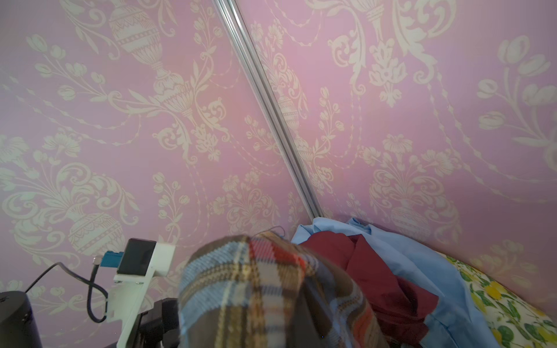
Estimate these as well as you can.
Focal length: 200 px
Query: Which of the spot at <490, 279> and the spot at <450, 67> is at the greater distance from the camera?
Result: spot at <490, 279>
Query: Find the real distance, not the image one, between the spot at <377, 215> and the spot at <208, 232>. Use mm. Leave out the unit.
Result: 449
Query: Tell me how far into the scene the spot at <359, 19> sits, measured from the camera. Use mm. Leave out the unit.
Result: 291
